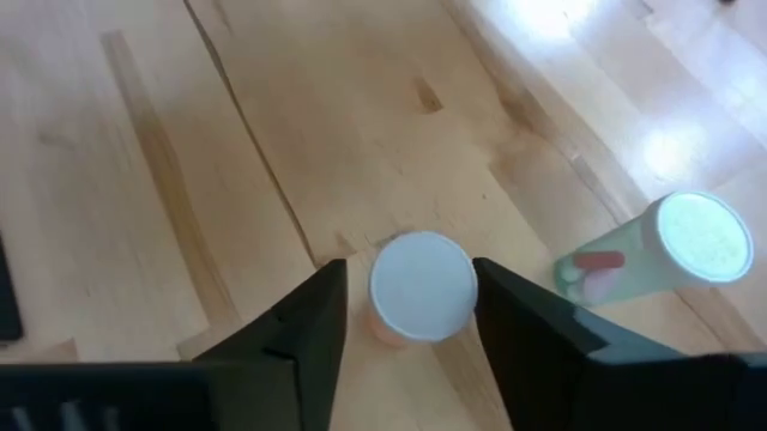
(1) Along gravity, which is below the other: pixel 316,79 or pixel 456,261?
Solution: pixel 316,79
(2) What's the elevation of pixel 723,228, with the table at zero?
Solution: about 6.2 cm
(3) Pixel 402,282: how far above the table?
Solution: about 6.1 cm
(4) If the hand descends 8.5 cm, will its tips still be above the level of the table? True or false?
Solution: false
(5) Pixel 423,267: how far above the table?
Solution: about 6.2 cm
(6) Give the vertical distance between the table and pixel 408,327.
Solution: about 6.1 cm
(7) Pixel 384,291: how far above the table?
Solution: about 6.1 cm
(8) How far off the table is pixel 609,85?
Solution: about 0.0 cm
